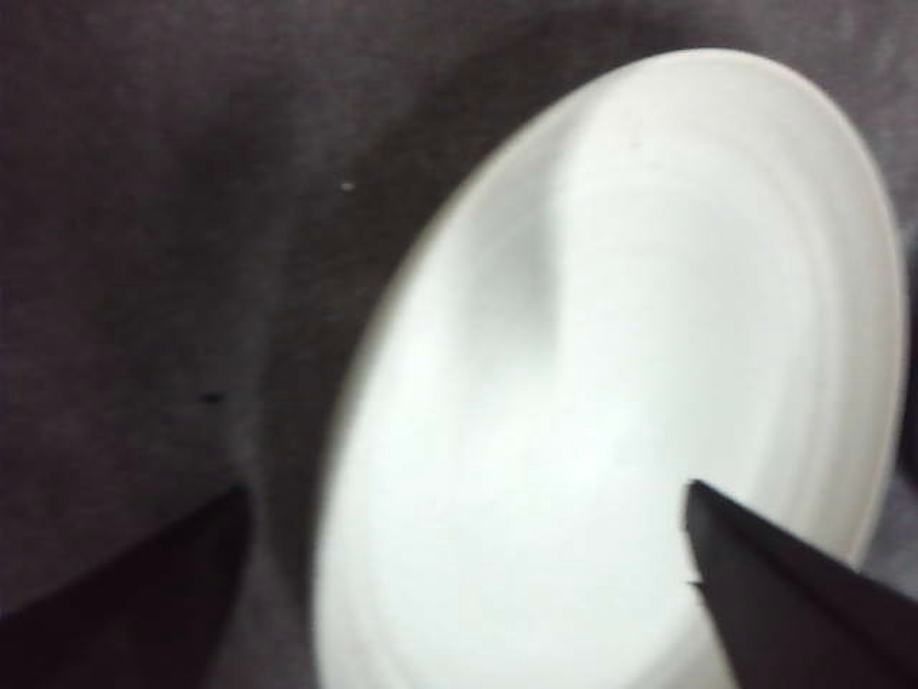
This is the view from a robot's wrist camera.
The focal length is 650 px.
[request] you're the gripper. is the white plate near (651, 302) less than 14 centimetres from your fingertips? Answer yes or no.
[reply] yes
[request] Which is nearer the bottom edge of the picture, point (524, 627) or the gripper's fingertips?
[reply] point (524, 627)
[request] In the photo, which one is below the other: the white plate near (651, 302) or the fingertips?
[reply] the fingertips
